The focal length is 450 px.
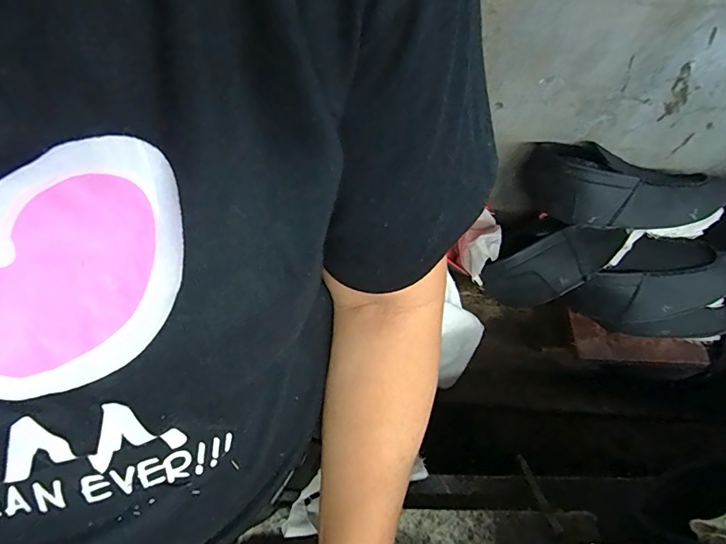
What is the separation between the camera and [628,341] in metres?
0.660

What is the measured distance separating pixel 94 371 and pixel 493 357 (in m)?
0.667

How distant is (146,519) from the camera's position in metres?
0.223

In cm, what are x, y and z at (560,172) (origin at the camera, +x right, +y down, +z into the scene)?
(27.8, -13.9, 63.7)

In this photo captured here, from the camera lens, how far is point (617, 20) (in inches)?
21.13

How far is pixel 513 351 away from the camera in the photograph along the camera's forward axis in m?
0.747

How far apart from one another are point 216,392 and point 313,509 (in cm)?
22.7

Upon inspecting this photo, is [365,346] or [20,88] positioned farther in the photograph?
[365,346]

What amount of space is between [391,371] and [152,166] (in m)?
0.191

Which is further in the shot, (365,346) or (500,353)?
(500,353)

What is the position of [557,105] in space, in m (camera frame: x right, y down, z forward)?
(0.275, -0.235, 0.640)

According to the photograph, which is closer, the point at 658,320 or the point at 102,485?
the point at 102,485

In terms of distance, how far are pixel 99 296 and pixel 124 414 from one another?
57mm

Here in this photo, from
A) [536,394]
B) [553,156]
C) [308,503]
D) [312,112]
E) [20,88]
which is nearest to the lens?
[20,88]

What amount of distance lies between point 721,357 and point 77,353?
0.830 m

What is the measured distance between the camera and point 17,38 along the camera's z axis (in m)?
0.102

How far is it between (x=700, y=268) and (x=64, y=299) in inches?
28.96

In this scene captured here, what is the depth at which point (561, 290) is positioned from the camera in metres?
0.626

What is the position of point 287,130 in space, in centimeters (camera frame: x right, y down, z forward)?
(-2.4, -4.5, 14.1)

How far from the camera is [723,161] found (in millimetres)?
706

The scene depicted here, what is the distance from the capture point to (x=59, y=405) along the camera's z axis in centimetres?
17.3

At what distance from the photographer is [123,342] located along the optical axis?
158 millimetres

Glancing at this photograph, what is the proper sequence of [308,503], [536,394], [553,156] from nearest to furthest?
[308,503]
[553,156]
[536,394]
